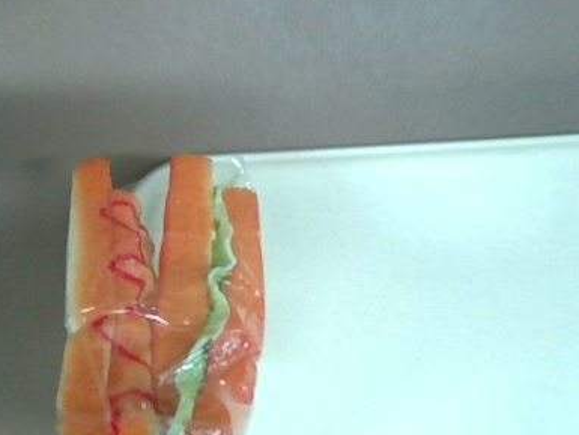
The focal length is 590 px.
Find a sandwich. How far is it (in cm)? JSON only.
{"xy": [155, 337], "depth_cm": 12.4}
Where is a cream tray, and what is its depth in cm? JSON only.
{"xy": [478, 368], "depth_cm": 27.2}
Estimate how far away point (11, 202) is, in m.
0.235
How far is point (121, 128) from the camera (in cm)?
23.0
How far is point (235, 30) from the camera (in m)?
0.222
